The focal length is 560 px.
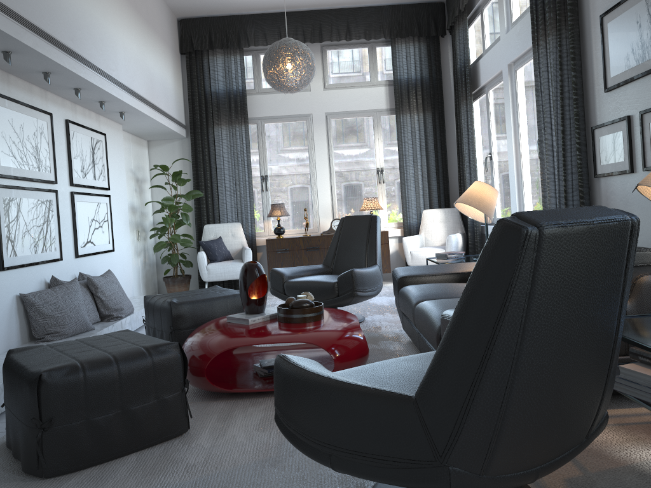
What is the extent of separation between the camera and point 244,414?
95.3 inches

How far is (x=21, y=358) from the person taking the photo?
2.19m

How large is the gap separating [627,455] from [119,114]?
4.75 meters

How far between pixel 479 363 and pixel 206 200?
592cm

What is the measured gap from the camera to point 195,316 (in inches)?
139

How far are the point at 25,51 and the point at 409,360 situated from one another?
2826 mm

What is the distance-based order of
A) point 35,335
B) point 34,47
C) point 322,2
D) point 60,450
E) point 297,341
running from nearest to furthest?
1. point 60,450
2. point 297,341
3. point 34,47
4. point 35,335
5. point 322,2

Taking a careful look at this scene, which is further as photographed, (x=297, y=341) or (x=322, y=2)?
(x=322, y=2)

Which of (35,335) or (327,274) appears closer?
(35,335)

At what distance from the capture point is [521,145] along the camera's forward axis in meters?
5.01

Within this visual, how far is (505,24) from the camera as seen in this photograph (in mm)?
5094

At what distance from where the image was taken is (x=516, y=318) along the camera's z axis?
3.61 ft

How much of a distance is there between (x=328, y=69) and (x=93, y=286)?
157 inches

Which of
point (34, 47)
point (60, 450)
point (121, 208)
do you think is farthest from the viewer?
point (121, 208)

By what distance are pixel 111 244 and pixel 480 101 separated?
161 inches

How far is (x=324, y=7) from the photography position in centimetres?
670

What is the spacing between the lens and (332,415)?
136 cm

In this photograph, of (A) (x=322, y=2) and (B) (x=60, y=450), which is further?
(A) (x=322, y=2)

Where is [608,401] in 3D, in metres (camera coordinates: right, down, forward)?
(0.70, 0.44, 1.39)

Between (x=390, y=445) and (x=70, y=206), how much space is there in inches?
152

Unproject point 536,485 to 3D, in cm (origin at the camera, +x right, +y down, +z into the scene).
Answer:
(62, 77, 165)

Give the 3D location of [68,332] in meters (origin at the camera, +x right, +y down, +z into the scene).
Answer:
(-1.67, 0.72, 3.67)

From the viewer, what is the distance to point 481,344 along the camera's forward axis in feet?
3.68
